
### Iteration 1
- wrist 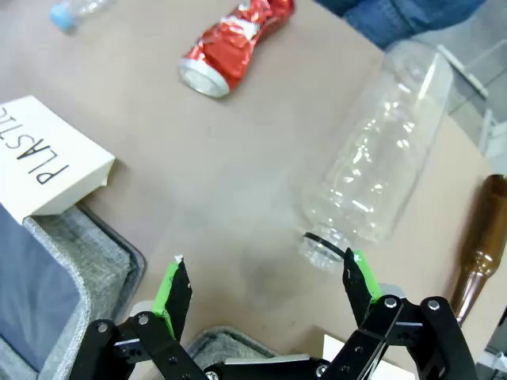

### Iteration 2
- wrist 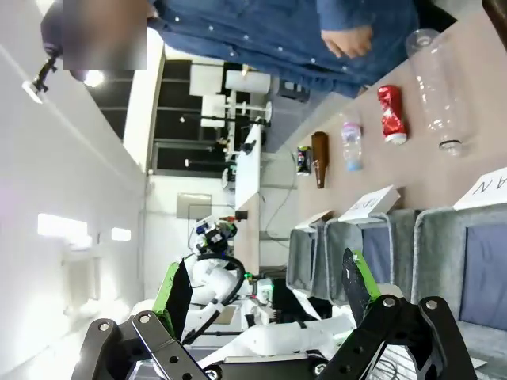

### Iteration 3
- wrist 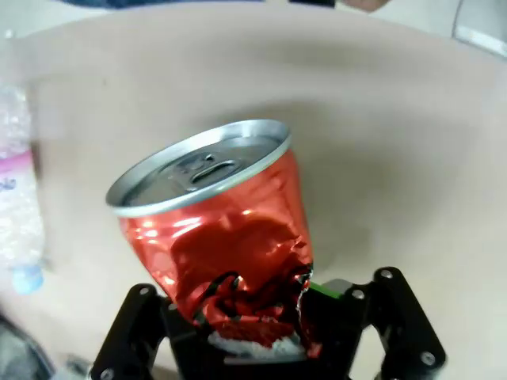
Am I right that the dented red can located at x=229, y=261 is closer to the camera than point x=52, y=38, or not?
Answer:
Yes
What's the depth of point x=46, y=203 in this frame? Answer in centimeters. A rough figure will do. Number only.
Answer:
20
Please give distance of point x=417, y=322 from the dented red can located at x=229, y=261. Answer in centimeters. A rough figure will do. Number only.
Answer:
7
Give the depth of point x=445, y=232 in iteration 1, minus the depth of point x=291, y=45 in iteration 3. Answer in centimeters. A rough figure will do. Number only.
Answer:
15
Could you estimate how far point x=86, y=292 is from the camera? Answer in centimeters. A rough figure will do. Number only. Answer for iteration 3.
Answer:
22
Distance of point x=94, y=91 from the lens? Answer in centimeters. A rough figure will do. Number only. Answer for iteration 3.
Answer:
16
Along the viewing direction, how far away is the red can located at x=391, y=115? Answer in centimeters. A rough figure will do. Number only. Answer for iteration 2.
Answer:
56
